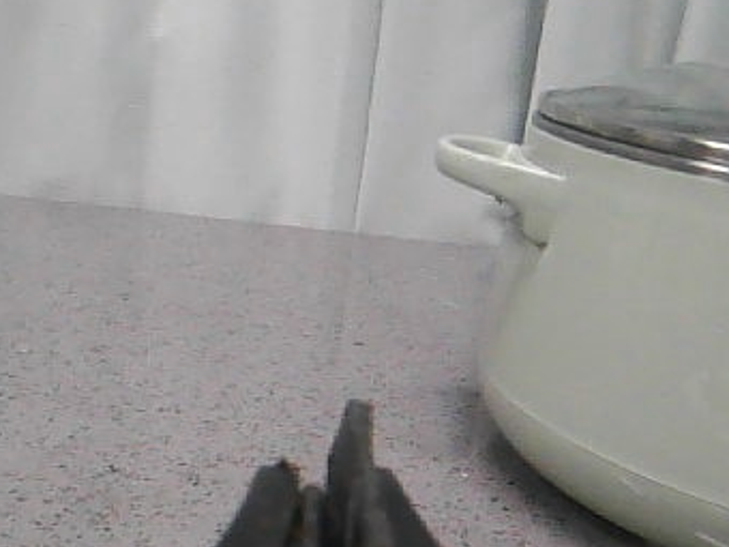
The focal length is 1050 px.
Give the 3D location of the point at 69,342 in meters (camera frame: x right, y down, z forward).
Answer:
(-0.139, 0.032, 0.492)

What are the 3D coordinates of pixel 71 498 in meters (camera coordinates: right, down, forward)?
(-0.098, 0.075, 0.348)

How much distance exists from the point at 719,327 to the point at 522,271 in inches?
3.31

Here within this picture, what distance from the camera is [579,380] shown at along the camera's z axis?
349mm

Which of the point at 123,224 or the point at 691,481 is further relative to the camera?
the point at 123,224

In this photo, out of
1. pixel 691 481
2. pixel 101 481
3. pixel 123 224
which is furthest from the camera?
pixel 123 224

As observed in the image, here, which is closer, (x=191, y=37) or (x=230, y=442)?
(x=230, y=442)

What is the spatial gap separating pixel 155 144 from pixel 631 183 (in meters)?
0.501

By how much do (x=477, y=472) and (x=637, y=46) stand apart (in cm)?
46.7

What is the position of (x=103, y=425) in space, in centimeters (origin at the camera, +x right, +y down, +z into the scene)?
(-10.2, 6.0, 40.7)

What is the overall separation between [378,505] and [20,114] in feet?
2.303

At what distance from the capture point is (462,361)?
537 millimetres

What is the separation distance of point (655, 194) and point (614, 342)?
0.159 ft

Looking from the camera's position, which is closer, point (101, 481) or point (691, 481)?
point (691, 481)

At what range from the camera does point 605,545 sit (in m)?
0.363

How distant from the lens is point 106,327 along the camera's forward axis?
519 millimetres

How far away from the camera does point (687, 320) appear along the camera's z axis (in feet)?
1.054

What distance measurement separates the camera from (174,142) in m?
0.772

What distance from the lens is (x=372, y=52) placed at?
0.756m

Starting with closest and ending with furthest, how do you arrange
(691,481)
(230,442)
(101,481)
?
1. (691,481)
2. (101,481)
3. (230,442)

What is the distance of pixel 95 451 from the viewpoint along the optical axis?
1.259ft

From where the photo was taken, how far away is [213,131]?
77.2 cm

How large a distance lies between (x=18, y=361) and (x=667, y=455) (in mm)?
281
